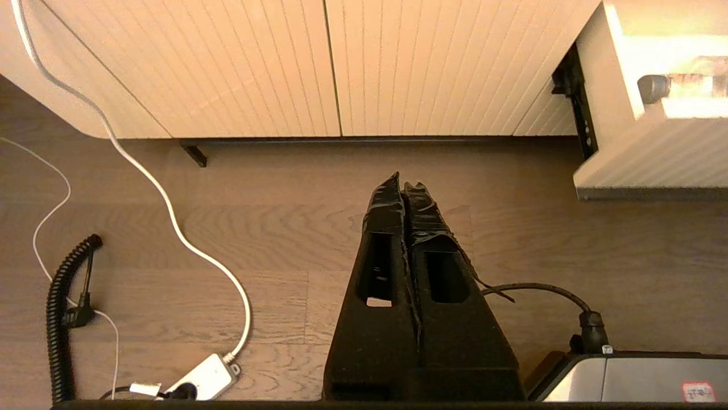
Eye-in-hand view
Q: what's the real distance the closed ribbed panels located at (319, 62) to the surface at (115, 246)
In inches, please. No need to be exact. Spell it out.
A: Twenty-one inches.
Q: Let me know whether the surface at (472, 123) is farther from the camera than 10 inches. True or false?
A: True.
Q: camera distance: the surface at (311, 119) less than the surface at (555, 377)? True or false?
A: False.
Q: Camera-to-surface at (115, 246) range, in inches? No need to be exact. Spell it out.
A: Twenty-eight inches.
